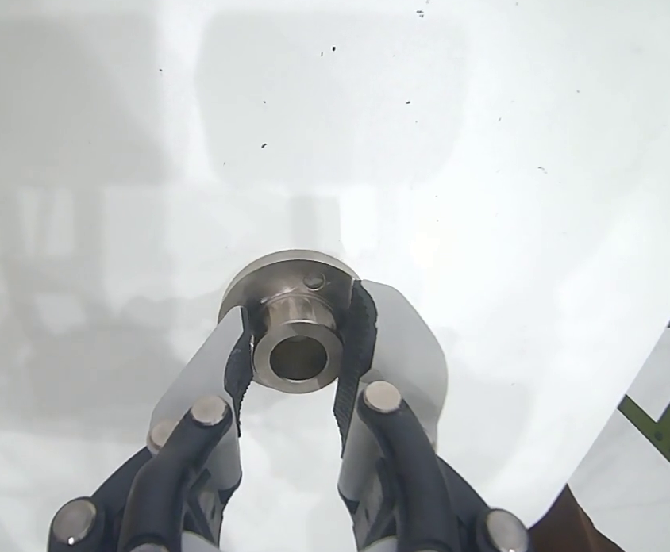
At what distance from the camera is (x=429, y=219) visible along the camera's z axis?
0.417ft

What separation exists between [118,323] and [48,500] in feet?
0.414

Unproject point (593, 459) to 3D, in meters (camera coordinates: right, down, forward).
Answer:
(0.813, 0.579, 1.182)

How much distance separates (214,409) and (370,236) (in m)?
0.074

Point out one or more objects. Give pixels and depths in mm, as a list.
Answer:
- small flanged metal bushing [291,275]: 123 mm

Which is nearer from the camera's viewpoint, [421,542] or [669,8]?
[421,542]

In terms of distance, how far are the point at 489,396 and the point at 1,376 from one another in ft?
0.666

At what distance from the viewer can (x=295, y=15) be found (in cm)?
10.0

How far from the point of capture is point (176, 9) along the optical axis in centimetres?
9.6

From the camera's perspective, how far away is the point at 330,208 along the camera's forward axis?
121 mm

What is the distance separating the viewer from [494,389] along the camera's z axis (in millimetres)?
163

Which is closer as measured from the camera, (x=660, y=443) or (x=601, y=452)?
(x=660, y=443)

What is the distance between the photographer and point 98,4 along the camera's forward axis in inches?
3.64

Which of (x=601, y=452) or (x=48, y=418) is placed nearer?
(x=48, y=418)

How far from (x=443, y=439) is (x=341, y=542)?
100 millimetres

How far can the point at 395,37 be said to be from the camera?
4.14 inches

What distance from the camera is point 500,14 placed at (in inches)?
4.18

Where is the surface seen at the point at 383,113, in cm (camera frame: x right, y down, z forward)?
(1.2, -4.5, 11.2)
